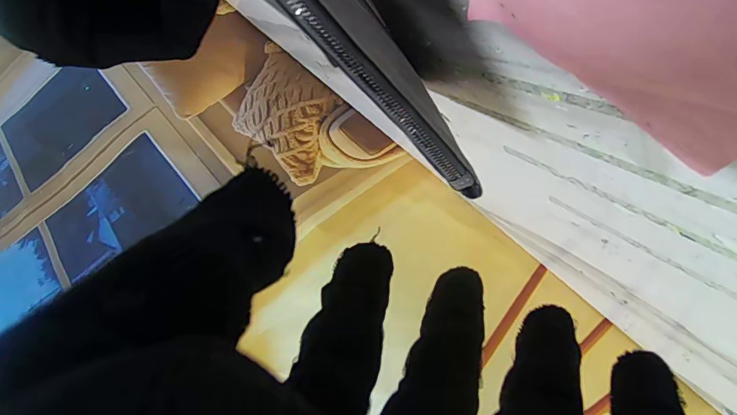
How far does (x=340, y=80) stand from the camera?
1.844 feet

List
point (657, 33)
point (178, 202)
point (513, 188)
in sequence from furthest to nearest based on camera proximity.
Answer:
point (178, 202) → point (513, 188) → point (657, 33)

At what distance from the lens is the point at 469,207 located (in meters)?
0.609

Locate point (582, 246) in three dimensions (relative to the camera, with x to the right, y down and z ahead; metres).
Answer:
(0.187, 0.033, 0.397)

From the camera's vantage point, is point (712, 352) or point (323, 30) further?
point (712, 352)

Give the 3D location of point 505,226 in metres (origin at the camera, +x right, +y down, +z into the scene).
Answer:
(0.160, 0.022, 0.535)

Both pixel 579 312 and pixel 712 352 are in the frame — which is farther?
pixel 579 312

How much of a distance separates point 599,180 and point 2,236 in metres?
0.875

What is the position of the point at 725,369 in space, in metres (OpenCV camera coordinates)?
(0.284, 0.129, 0.356)

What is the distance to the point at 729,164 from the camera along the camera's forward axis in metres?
0.182

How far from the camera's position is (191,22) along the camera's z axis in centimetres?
21.8

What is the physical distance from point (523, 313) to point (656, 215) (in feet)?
0.962

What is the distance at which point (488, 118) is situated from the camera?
0.343m

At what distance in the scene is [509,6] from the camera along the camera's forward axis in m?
0.218

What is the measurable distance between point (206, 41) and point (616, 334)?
80.9 cm

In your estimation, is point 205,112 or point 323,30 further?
point 205,112

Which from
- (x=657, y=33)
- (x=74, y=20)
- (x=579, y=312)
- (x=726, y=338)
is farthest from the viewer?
(x=579, y=312)

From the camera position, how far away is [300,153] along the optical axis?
698 millimetres

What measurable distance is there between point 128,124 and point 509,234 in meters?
0.649

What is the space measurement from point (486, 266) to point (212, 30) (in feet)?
2.194

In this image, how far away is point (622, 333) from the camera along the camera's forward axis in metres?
0.505

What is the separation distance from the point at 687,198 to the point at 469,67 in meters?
0.151

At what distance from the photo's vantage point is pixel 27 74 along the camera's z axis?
3.083ft
